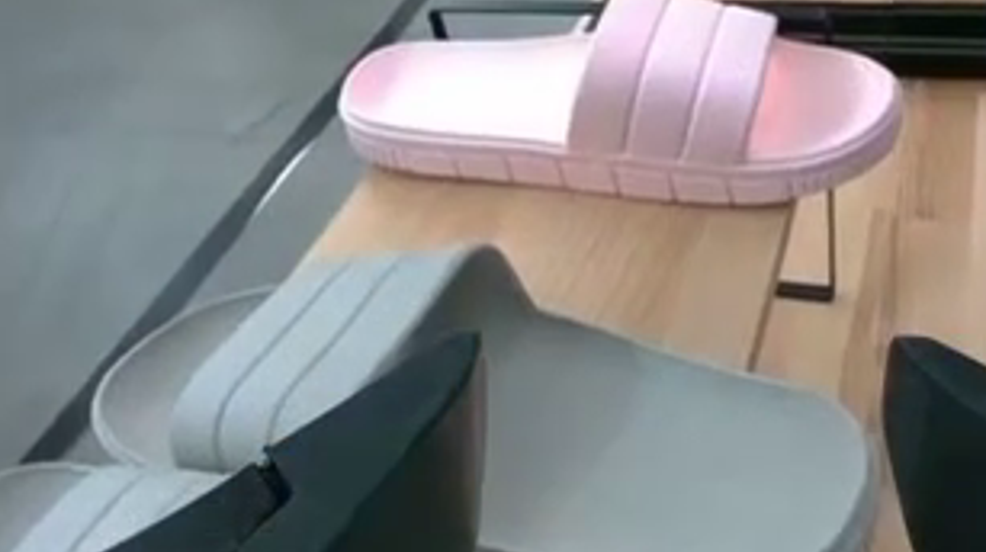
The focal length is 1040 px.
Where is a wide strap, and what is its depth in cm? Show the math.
Location: (316, 341)
Opposite edges: (190, 467), (404, 253)
Size in pixels = √((404 − 190)² + (467 − 253)²) = 303 px
Actual size ≈ 9.1 cm
Depth = focal length × actual size / size in pixels = 1040 × 9.1 / 303 = 31.2 cm
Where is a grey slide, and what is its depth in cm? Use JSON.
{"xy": [682, 473], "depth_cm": 29.8}
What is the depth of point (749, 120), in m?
0.401
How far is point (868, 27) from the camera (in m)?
0.771
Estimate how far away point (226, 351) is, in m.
0.332
